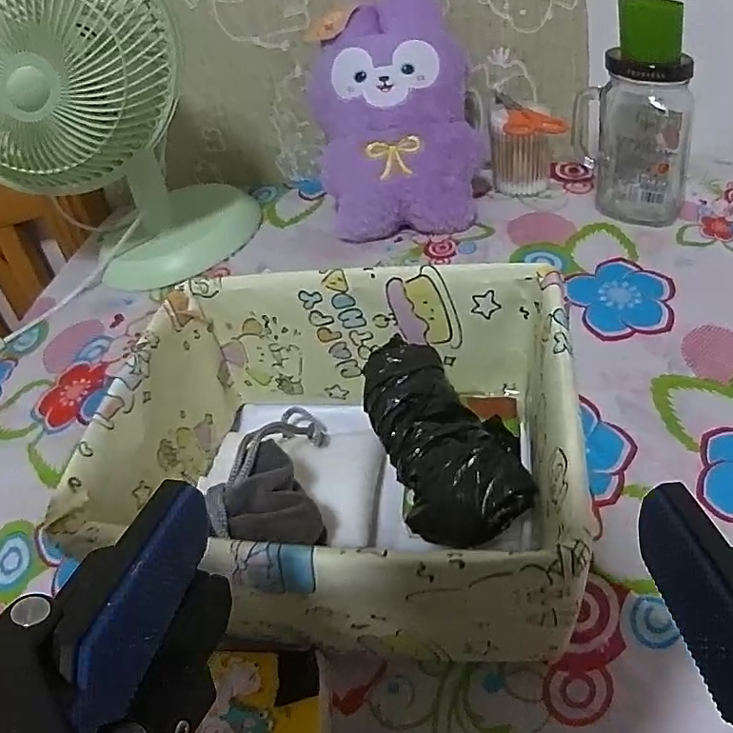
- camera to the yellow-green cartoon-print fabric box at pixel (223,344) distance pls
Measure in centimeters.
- Along the camera's viewing axis, the yellow-green cartoon-print fabric box at pixel (223,344) is 31.1 cm out.
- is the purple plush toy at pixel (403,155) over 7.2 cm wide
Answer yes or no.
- Yes
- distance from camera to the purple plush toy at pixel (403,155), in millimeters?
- The distance between the lens and the purple plush toy at pixel (403,155) is 455 mm.
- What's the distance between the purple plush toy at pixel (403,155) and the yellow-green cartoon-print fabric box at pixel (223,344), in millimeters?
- The direct distance between the purple plush toy at pixel (403,155) and the yellow-green cartoon-print fabric box at pixel (223,344) works out to 226 mm.
